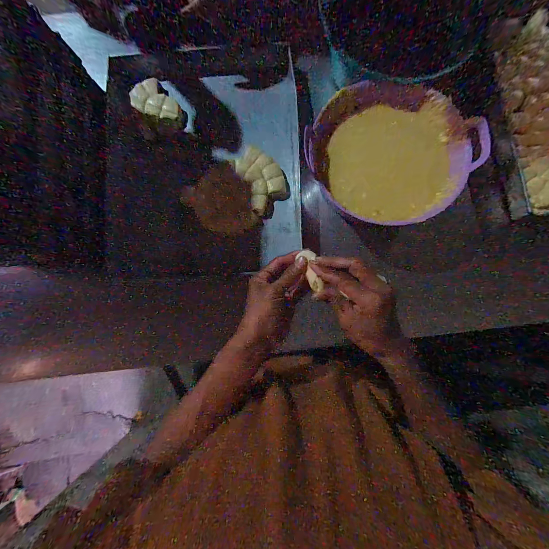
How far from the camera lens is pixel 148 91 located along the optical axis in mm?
571

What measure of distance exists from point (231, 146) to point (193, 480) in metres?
0.594

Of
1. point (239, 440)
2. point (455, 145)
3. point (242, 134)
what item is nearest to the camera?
point (239, 440)

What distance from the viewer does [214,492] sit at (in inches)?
10.27

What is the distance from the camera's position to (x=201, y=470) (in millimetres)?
264

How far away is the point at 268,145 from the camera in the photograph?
1.878 feet

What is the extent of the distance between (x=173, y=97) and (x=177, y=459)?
0.699 meters

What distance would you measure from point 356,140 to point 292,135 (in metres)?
0.144

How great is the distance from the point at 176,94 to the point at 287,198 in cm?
36.1

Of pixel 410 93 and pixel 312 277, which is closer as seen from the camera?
pixel 312 277

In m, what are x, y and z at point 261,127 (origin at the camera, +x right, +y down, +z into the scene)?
(-0.030, -0.344, 0.588)

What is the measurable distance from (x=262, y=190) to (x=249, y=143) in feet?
0.391

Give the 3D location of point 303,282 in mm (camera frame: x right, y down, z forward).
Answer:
(40, 10, 343)

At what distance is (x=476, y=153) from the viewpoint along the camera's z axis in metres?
0.450

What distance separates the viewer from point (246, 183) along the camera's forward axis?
54.8 centimetres

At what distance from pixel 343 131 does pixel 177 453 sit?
0.619 metres

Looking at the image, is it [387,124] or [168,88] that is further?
[168,88]

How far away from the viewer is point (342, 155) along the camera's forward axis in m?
0.558

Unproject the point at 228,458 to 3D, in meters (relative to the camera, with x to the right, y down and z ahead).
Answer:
(-0.052, 0.206, 0.281)

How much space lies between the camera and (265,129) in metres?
0.586

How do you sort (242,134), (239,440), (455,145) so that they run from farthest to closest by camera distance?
(242,134) > (455,145) > (239,440)

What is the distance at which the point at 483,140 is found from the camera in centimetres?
43.7

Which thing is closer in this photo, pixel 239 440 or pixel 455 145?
pixel 239 440
